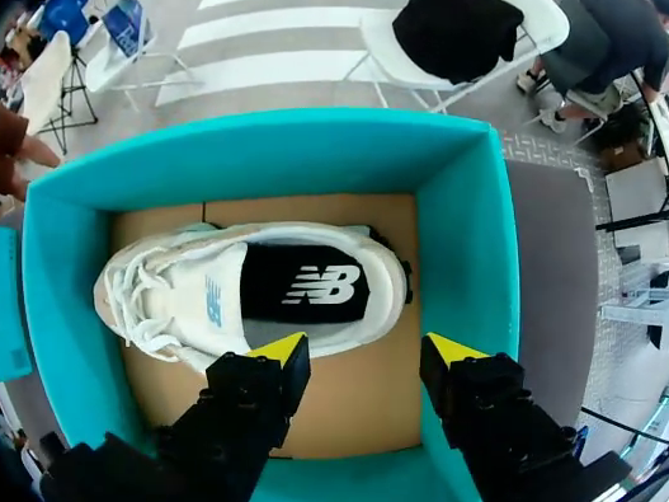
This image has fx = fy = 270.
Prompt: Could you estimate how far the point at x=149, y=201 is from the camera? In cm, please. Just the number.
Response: 22

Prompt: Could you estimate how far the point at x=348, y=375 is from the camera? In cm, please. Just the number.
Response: 24

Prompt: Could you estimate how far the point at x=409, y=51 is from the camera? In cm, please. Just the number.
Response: 62

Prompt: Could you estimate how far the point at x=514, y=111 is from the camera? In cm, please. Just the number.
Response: 110

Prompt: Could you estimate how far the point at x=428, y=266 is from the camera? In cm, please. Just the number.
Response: 22

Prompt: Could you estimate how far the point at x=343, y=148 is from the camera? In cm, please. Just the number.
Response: 15

